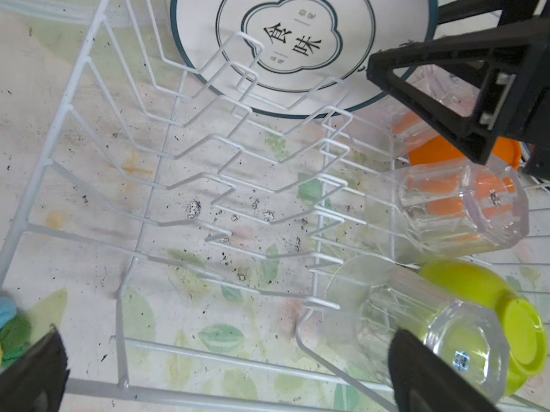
Is pixel <304, 89> more distant from the camera than 60 centimeters? Answer: nope
What's the z-distance of pixel <489, 239> from the camera, in centimeters? Reply in plain English. Answer: The depth of pixel <489, 239> is 26.0 centimeters.
Guess how far pixel <533, 372> is from the lens. (Unit: centimeters) Reply in plain English. Answer: Seen from the camera, pixel <533, 372> lies at a depth of 29.7 centimeters.
Please verify whether the lens is less than 60 centimeters from pixel <374, 310>. Answer: yep
Is it pixel <443, 276> or pixel <414, 374> that's farther from the camera? Reply in plain English. Answer: Of pixel <443, 276> and pixel <414, 374>, the one sitting further away is pixel <443, 276>.
